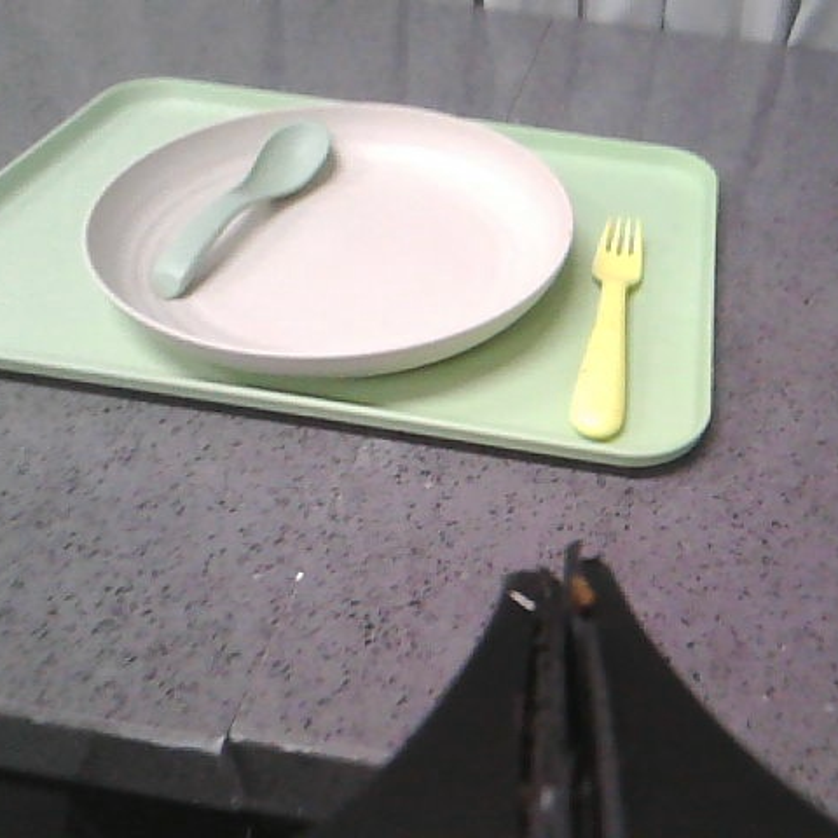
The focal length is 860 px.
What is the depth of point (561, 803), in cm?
7.8
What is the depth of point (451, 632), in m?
0.282
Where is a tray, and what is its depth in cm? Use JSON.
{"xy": [501, 393], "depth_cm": 36.9}
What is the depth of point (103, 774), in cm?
26.9
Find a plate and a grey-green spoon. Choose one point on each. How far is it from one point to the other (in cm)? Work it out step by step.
Plate: pixel (432, 234), depth ≈ 46.1 cm
Grey-green spoon: pixel (292, 157), depth ≈ 48.1 cm
Offset across the image ≈ 9.2 cm
Depth offset = 48.1 - 46.1 = 2.0 cm
Total distance = √(offset across the image² + depth offset²) = √(9.2² + 2.0²) = 9.4 cm
